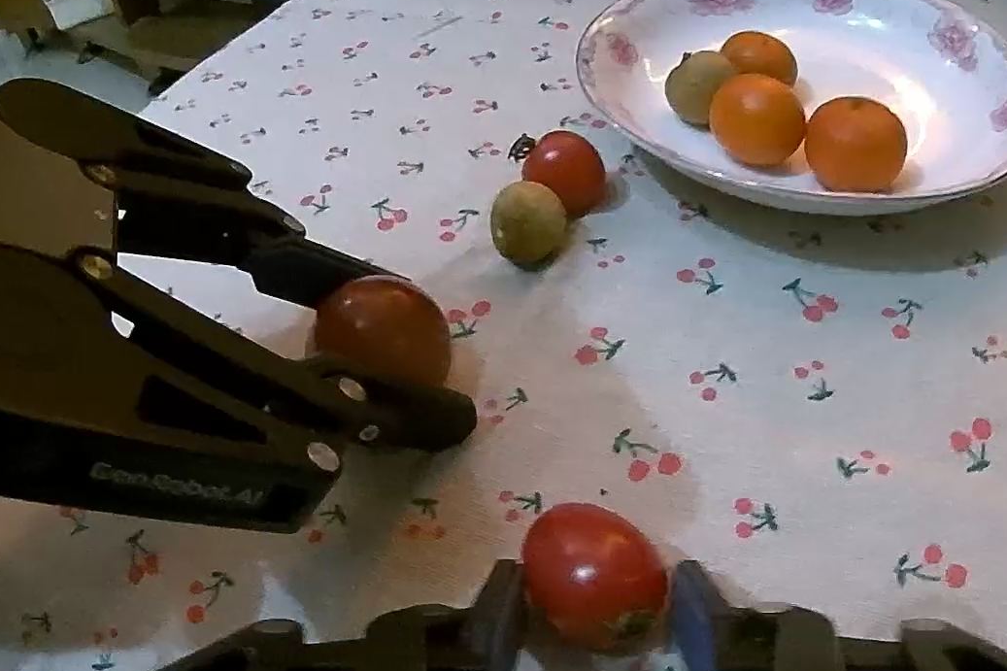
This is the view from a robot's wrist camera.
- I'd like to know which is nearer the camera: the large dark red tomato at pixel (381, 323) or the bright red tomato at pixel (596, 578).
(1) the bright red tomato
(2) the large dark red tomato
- 1
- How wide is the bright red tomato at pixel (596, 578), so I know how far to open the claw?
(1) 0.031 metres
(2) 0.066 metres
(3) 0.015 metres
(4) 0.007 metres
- 1
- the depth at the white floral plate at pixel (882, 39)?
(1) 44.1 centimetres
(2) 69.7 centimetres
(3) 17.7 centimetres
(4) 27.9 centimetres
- 4
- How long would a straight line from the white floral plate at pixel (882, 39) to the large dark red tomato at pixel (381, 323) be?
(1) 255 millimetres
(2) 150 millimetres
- 1
